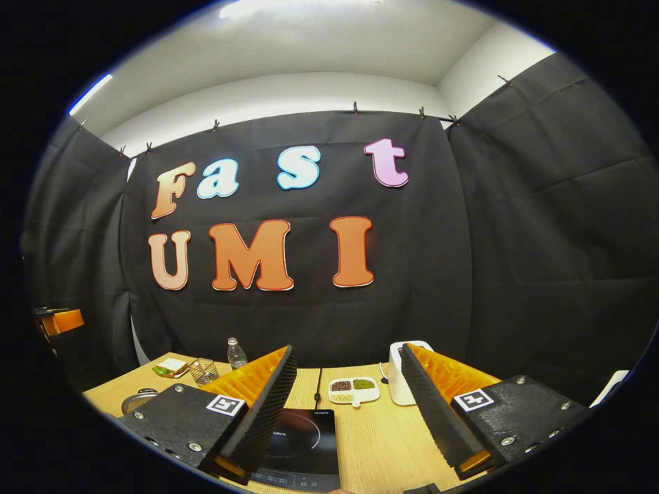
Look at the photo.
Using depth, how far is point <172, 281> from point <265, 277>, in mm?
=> Somewhere around 470 mm.
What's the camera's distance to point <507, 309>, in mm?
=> 600 mm.
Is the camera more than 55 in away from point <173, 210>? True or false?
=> False.
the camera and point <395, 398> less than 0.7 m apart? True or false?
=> True.
